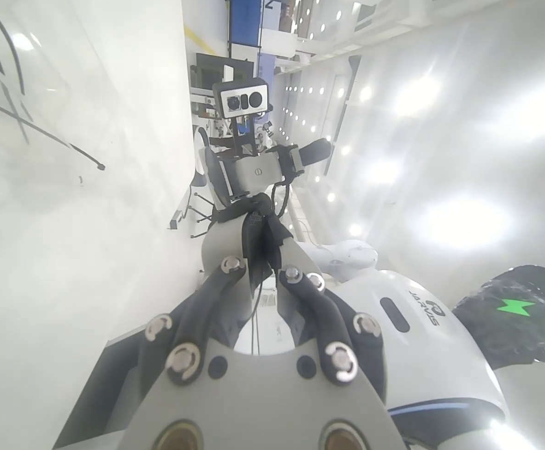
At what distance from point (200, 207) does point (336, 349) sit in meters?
3.869

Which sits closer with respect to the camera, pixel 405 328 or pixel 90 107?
pixel 90 107

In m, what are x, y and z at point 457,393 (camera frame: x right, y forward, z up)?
(0.278, 0.324, -0.254)

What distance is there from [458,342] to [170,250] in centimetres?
266.3

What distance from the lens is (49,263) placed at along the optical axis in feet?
0.617

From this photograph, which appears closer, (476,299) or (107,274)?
(107,274)

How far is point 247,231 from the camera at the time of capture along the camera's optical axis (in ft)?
0.381

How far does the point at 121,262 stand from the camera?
301mm

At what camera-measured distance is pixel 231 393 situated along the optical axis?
0.054 metres

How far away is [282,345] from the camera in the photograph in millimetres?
378

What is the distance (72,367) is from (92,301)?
0.220 ft

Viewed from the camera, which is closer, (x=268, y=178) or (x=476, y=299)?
(x=268, y=178)

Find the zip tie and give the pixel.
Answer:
[256, 311]

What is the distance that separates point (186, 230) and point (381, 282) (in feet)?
9.914

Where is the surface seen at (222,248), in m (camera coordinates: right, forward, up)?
(-0.027, 0.112, -0.012)

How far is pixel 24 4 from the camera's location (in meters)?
0.153

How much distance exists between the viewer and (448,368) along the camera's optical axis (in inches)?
13.33

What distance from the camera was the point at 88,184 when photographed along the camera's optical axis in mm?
230
